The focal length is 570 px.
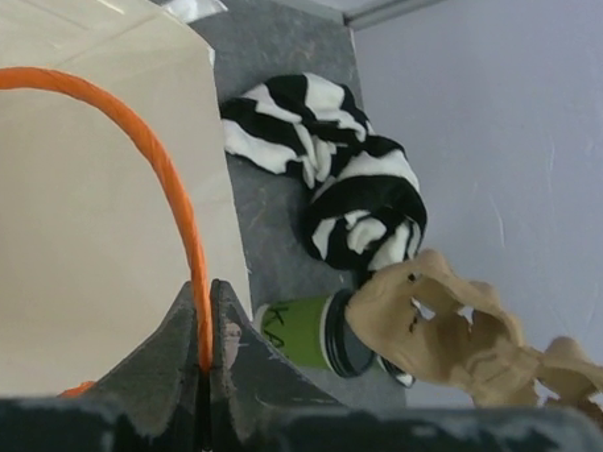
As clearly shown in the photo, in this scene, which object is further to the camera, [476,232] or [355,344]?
[476,232]

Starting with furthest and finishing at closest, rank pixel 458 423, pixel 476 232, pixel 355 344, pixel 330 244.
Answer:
pixel 476 232, pixel 330 244, pixel 355 344, pixel 458 423

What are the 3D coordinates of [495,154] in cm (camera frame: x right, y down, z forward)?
(27.6, -10.4, 87.6)

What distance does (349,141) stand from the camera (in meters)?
0.719

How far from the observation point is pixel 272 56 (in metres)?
0.718

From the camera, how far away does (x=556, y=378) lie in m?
0.406

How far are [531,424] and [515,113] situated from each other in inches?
34.82

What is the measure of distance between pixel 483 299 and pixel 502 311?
13 mm

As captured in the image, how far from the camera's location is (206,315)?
0.370 feet

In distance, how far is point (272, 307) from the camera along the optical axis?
63.6 cm

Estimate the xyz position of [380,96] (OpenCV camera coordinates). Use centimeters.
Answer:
(12.4, -21.0, 95.1)

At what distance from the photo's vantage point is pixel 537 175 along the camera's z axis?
852mm

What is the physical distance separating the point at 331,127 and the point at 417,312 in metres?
0.308

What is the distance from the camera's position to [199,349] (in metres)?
0.097

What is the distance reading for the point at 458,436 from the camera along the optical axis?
3.4 cm

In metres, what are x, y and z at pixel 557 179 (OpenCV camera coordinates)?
(0.345, -0.064, 0.840)

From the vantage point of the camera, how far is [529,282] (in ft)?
2.875

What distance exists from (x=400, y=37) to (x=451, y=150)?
196 millimetres

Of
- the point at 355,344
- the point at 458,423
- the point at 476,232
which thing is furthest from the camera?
the point at 476,232

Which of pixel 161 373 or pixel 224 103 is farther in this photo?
pixel 224 103

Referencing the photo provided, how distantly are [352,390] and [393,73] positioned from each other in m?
0.493

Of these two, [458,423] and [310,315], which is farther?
[310,315]

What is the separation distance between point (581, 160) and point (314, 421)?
2.875 ft
